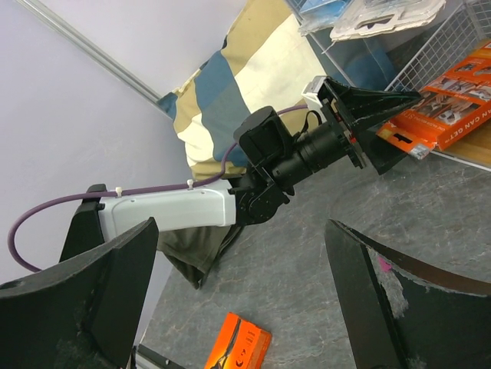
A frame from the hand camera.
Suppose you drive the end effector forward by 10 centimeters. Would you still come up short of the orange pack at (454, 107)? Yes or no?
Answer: yes
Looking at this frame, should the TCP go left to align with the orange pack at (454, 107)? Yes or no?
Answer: no
